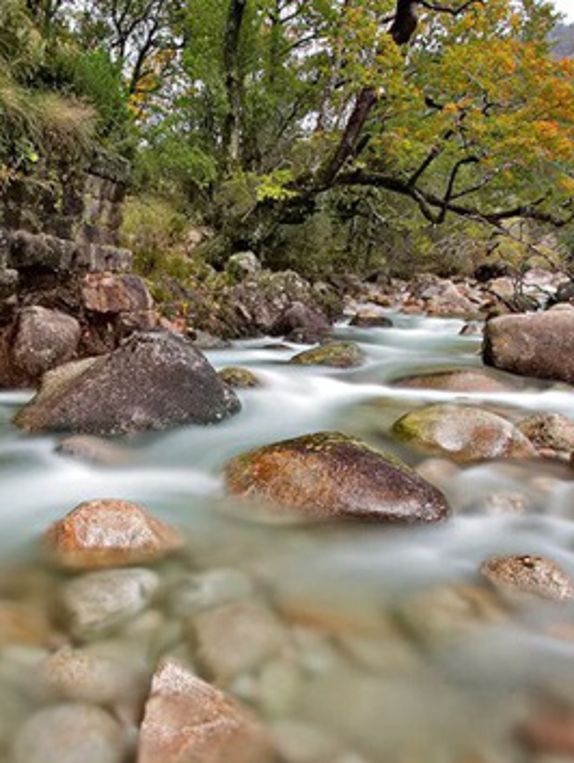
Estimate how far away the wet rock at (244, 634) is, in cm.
215.2
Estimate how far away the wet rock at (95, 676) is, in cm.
189.7
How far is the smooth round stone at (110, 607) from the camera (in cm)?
231.1
